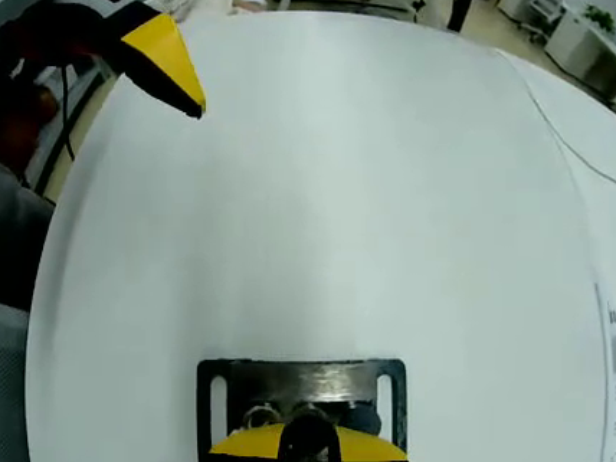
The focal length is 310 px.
What's the straight distance from the vise seen at [301, 379] over to pixel [456, 318]?
(A) 5 in
(B) 30 in
(C) 17 in
(D) 9 in
Answer:
A
How far from the camera would you say pixel [383, 426] is?
(A) 3 in
(B) 12 in
(C) 6 in
(D) 2 in
Answer:
C
Check if pixel [456, 318] is closer to camera than the vise seen at [301, 379].
(A) No
(B) Yes
Answer:
A
